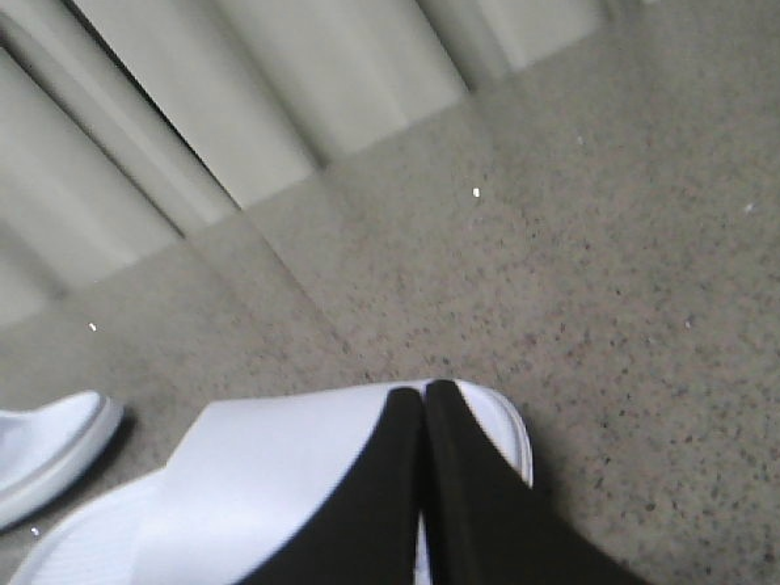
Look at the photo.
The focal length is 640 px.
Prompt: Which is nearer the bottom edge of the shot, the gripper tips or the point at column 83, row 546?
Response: The point at column 83, row 546

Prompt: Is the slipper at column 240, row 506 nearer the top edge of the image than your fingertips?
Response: No

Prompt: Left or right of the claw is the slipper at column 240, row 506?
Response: Left

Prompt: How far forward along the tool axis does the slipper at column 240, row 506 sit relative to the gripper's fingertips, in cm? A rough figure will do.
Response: 7 centimeters

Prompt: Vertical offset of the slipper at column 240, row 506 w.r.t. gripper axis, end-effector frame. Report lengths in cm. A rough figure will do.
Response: Down 8 centimeters

